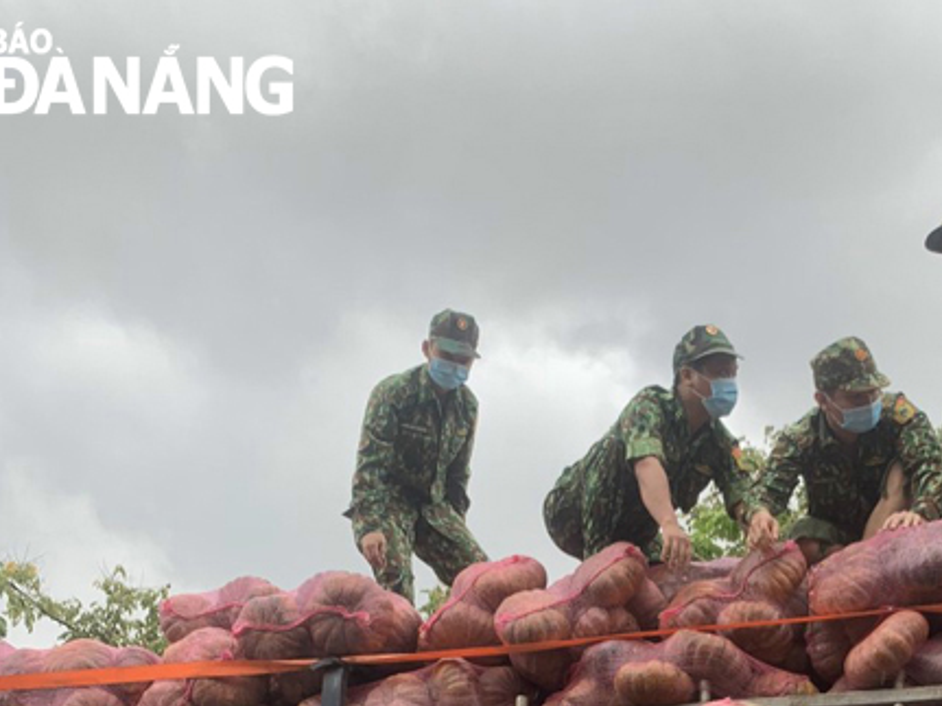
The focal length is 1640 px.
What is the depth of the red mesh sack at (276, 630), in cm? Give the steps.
Edge pixels: (232, 627), (308, 628)
Actual size ≈ 26.4 cm
Size in the image = √((308 - 232)² + (628 - 627)²) = 76 px
Distance = focal length · actual size / size in the image = 1640 · 26.4 / 76 = 569.7 cm
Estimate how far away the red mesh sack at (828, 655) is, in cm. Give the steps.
Edge pixels: (825, 621), (825, 688)
Actual size ≈ 21.0 cm
Size in the image = 688 - 621 = 67 px
Distance = focal length · actual size / size in the image = 1640 · 21.0 / 67 = 514.0 cm
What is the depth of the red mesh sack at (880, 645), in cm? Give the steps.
Edge pixels: (914, 610), (856, 690)
Actual size ≈ 29.1 cm
Size in the image = √((914 - 856)² + (690 - 610)²) = 99 px
Distance = focal length · actual size / size in the image = 1640 · 29.1 / 99 = 482.1 cm
